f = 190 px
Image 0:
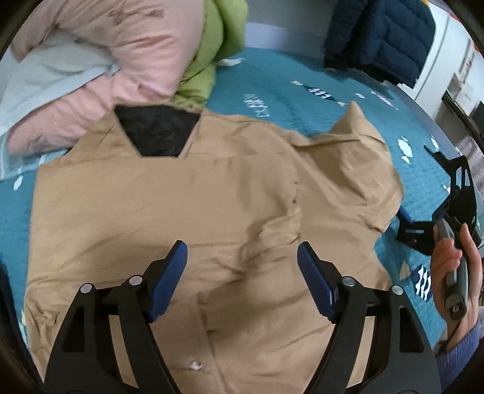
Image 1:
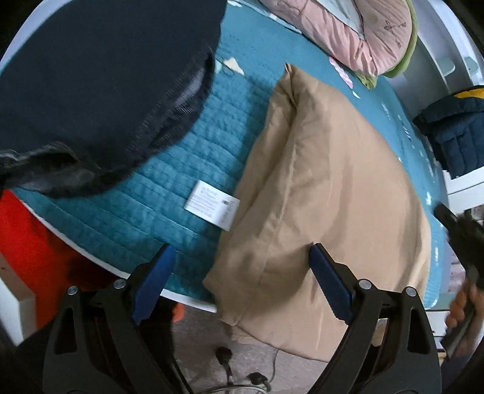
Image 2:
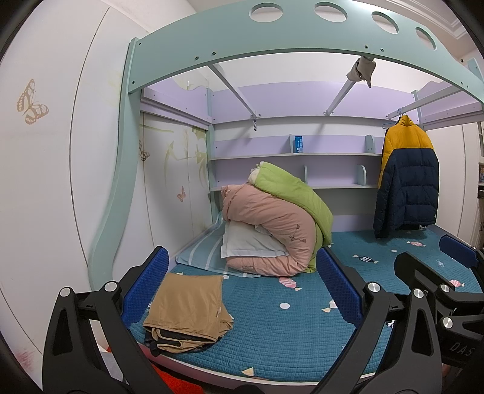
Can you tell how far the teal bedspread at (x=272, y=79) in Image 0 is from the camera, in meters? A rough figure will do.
~0.40 m

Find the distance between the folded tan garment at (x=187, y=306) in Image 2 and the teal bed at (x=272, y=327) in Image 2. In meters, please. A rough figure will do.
~0.31 m

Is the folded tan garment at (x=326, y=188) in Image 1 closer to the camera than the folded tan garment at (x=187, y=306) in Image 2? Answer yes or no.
Yes

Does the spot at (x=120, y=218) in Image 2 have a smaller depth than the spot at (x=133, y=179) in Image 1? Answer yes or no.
No

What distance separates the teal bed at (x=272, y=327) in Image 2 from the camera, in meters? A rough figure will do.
~0.53 m

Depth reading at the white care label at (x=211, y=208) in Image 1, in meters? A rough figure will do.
~0.14 m

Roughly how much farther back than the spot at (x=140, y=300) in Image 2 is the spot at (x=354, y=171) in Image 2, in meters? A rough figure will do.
~1.10 m

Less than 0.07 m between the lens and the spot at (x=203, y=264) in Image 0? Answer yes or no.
No

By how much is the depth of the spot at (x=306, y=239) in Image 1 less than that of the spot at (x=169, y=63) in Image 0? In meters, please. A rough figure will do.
0.07 m

